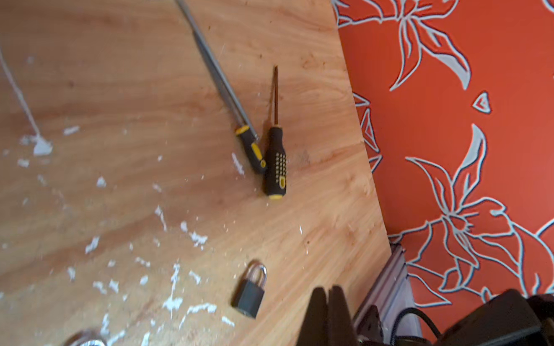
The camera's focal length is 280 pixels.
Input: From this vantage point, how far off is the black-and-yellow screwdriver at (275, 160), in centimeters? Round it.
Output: roughly 38 centimeters
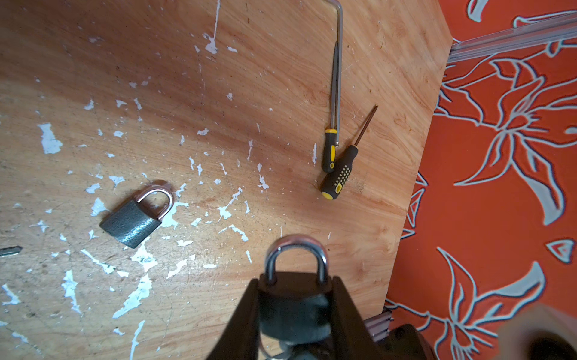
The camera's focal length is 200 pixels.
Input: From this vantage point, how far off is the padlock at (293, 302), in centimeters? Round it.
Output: roughly 8 centimeters
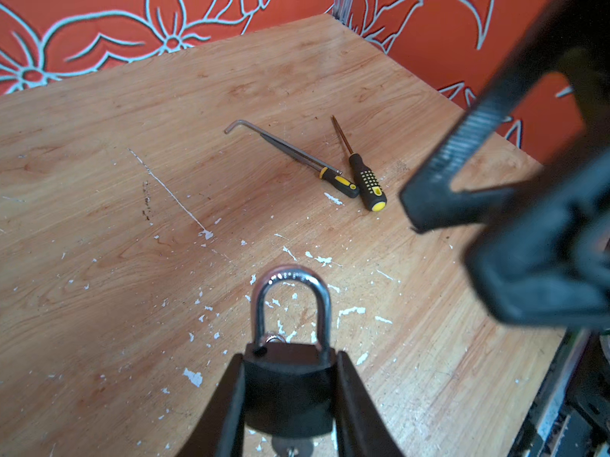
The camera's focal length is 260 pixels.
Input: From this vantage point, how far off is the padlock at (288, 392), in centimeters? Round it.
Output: roughly 8 centimeters
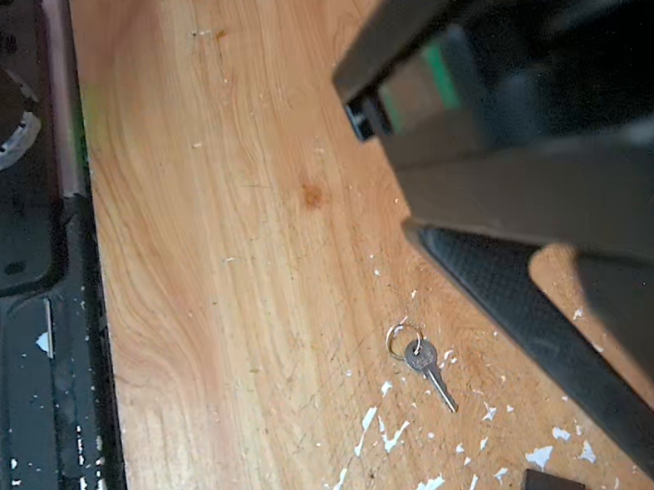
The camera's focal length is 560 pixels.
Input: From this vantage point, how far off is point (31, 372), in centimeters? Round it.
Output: roughly 31 centimeters
